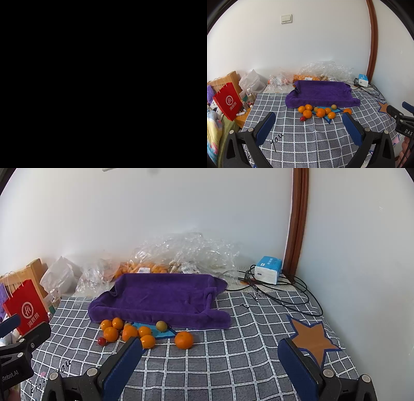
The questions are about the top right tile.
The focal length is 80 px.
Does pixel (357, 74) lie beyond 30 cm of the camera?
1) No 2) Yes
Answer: 2)
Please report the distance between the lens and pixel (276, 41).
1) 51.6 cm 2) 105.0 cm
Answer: 1)
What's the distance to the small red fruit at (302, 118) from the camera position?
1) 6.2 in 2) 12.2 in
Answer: 2)
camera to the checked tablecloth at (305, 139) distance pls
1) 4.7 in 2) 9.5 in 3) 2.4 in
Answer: 2)
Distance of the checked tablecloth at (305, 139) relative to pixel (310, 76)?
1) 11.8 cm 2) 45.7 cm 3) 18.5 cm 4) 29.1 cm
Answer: 2)
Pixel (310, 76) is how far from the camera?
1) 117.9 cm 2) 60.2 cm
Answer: 2)
